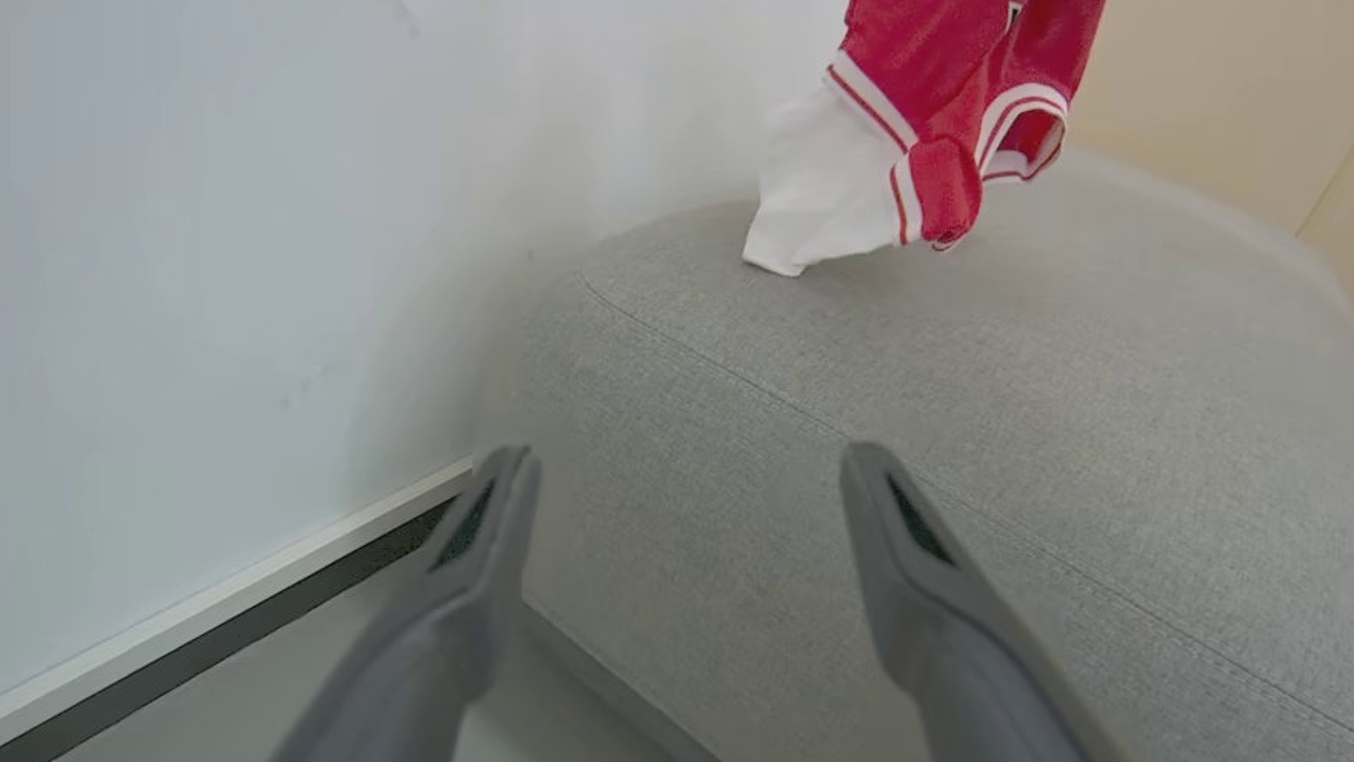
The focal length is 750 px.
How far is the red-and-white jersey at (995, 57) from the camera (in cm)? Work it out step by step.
True size ≈ 13.0 cm
Edges: (846, 12), (1080, 83)
Size in the image = √((1080 − 846)² + (83 − 12)²) = 245 px
Depth = focal length × true size ÷ size in the image = 750 × 13.0 ÷ 245 = 39.8 cm
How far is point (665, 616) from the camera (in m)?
0.439
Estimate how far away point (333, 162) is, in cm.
43.9
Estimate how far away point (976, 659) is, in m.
0.072
